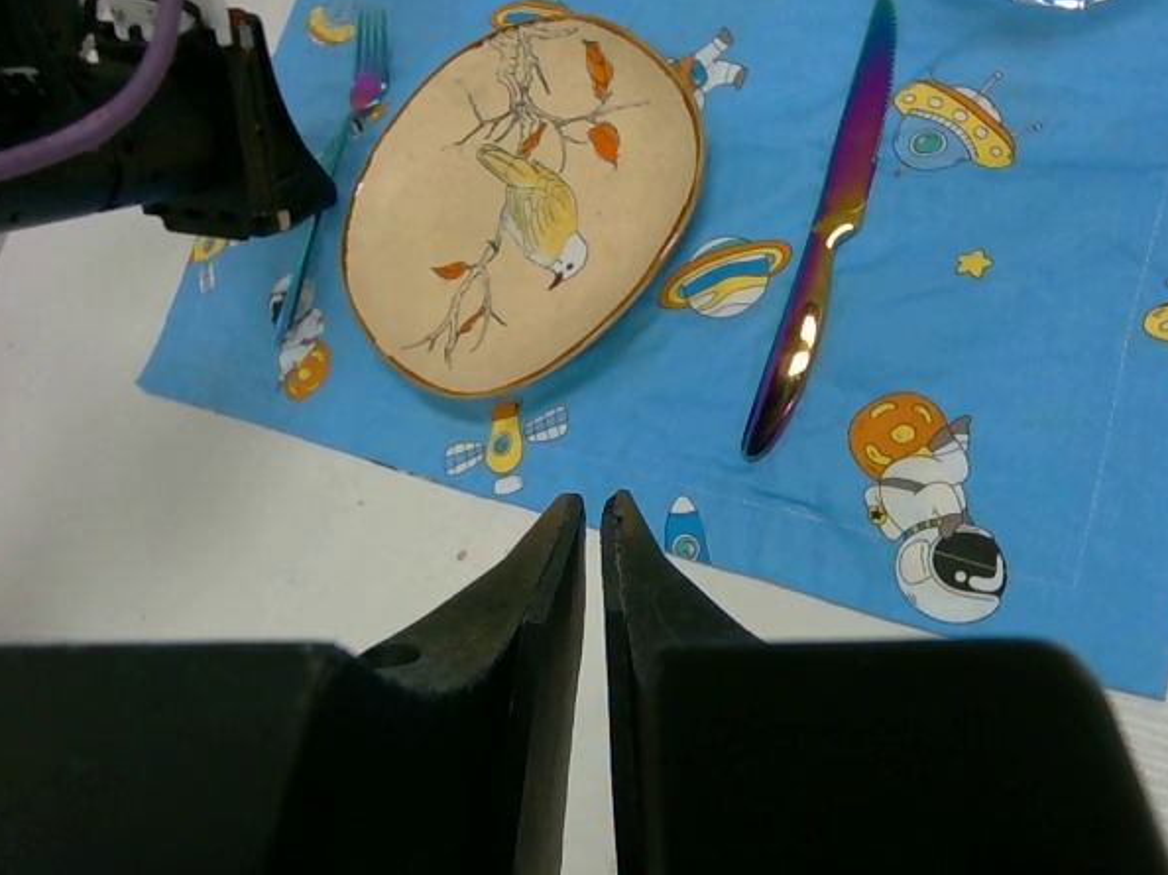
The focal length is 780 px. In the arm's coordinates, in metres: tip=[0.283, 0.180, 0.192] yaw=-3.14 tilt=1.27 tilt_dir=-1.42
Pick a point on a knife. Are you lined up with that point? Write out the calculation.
Knife: at (850, 168)
Where the gripper would land if it went straight down: (797, 604)
Gap right in the picture ≈ 0.041 m
Gap up in the picture ≈ 0.174 m
Picture right, in the arm's axes = (cos(yaw), sin(yaw)) = (cos(-3.14), sin(-3.14)) = (-1.000, -0.002)
Picture up, in the arm's axes = (-sin(yaw), cos(yaw)) = (0.002, -1.000)
Move = gap right × picture right + gap up × picture up = 0.041 × (-1.000, -0.002) + 0.174 × (0.002, -1.000) = (-0.041, -0.174) m
Target = tip + move = (0.283, 0.180) + (-0.041, -0.174) = (0.242, 0.006) m
Length of the move = √((-0.041)² + (-0.174)²) = 0.179 m
Lined up (within 0.02 m)? 0.179 ≥ 0.02, so no
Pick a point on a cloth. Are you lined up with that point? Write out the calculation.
Cloth: at (986, 470)
Where the gripper would land if it went straight down: (797, 604)
Gap right in the picture ≈ 0.072 m
Gap up in the picture ≈ 0.041 m
Picture right, in the arm's axes = (cos(yaw), sin(yaw)) = (cos(-3.14), sin(-3.14)) = (-1.000, -0.002)
Picture up, in the arm's axes = (-sin(yaw), cos(yaw)) = (0.002, -1.000)
Move = gap right × picture right + gap up × picture up = 0.072 × (-1.000, -0.002) + 0.041 × (0.002, -1.000) = (-0.072, -0.041) m
Target = tip + move = (0.283, 0.180) + (-0.072, -0.041) = (0.211, 0.139) m
Length of the move = √((-0.072)² + (-0.041)²) = 0.083 m
Lined up (within 0.02 m)? 0.083 ≥ 0.02, so no
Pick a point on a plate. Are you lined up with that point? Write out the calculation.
Plate: at (527, 191)
Where the gripper would land if it went straight down: (797, 604)
Gap right in the picture ≈ -0.111 m
Gap up in the picture ≈ 0.204 m
Picture right, in the arm's axes = (cos(yaw), sin(yaw)) = (cos(-3.14), sin(-3.14)) = (-1.000, -0.002)
Picture up, in the arm's axes = (-sin(yaw), cos(yaw)) = (0.002, -1.000)
Move = gap right × picture right + gap up × picture up = -0.111 × (-1.000, -0.002) + 0.204 × (0.002, -1.000) = (0.111, -0.204) m
Target = tip + move = (0.283, 0.180) + (0.111, -0.204) = (0.394, -0.024) m
Length of the move = √(0.111² + (-0.204)²) = 0.232 m
Lined up (within 0.02 m)? 0.232 ≥ 0.02, so no
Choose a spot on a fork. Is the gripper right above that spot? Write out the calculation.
Fork: at (370, 79)
Where the gripper would land if it went straight down: (797, 604)
Gap right in the picture ≈ -0.227 m
Gap up in the picture ≈ 0.323 m
Picture right, in the arm's axes = (cos(yaw), sin(yaw)) = (cos(-3.14), sin(-3.14)) = (-1.000, -0.002)
Picture up, in the arm's axes = (-sin(yaw), cos(yaw)) = (0.002, -1.000)
Move = gap right × picture right + gap up × picture up = -0.227 × (-1.000, -0.002) + 0.323 × (0.002, -1.000) = (0.228, -0.323) m
Target = tip + move = (0.283, 0.180) + (0.228, -0.323) = (0.511, -0.143) m
Length of the move = √(0.228² + (-0.323)²) = 0.395 m
Lined up (within 0.02 m)? 0.395 ≥ 0.02, so no
